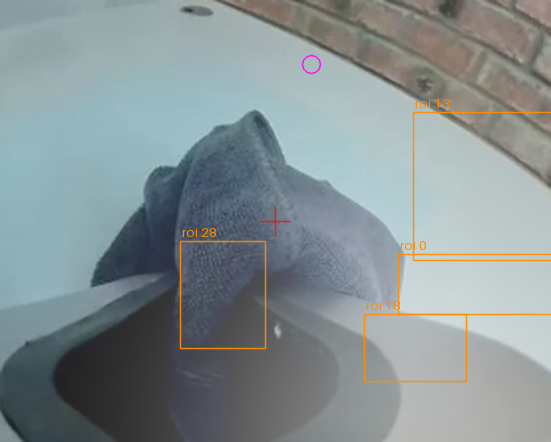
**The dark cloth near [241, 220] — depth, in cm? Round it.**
Approx. 10 centimetres

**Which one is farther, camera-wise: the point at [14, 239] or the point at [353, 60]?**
The point at [353, 60]

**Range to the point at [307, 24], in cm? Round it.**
Approx. 47 centimetres

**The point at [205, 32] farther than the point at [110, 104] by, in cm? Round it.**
Approx. 16 centimetres

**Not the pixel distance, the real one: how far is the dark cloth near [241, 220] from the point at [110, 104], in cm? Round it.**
Approx. 25 centimetres

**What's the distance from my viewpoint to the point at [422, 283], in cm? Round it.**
Approx. 25 centimetres

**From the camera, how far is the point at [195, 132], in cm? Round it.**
Approx. 27 centimetres

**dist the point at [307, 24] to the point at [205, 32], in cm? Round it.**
Approx. 19 centimetres

